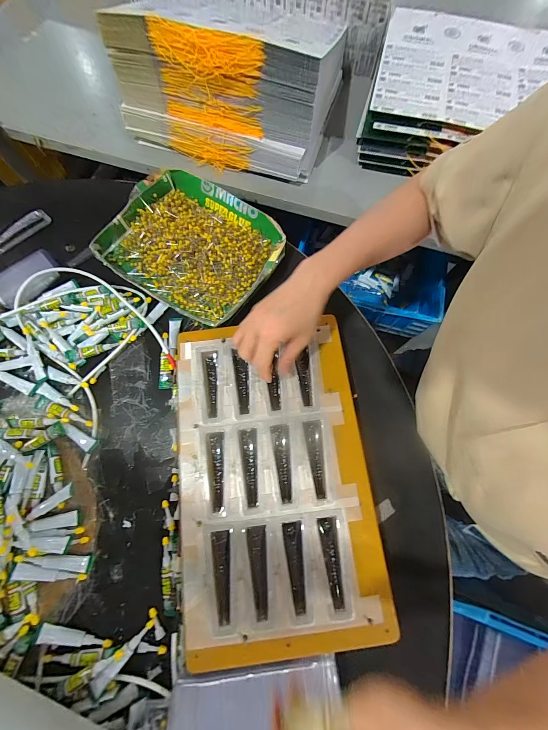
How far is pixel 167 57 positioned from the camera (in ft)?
1.449

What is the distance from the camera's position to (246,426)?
1.214ft

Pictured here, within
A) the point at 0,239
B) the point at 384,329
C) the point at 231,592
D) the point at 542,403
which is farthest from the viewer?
the point at 384,329

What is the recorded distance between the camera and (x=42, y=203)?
52.7 cm

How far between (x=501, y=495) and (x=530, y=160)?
233mm

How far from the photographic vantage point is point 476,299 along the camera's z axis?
0.242 metres

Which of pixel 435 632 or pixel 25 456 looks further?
pixel 25 456

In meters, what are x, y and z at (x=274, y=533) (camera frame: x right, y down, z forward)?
(0.001, 0.197, 0.337)

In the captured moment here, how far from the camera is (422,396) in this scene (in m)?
0.352

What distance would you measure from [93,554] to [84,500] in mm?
66

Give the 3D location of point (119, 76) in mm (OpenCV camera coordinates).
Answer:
(-260, -487, 488)

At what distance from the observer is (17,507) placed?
1.190 feet

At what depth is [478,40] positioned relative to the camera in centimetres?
53.0

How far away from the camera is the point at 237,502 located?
34.4 centimetres

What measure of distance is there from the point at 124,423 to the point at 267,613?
29.4 centimetres

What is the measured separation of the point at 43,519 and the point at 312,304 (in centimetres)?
42.4

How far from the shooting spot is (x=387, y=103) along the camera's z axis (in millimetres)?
469

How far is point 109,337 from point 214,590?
368 millimetres

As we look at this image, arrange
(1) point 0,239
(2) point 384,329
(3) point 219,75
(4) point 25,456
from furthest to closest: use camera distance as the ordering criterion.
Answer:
(2) point 384,329 → (1) point 0,239 → (3) point 219,75 → (4) point 25,456

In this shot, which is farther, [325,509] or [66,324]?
[66,324]

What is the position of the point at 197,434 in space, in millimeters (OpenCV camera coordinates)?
(-97, 88, 368)

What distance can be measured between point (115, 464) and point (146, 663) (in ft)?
0.743

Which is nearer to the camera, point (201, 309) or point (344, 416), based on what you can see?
point (344, 416)
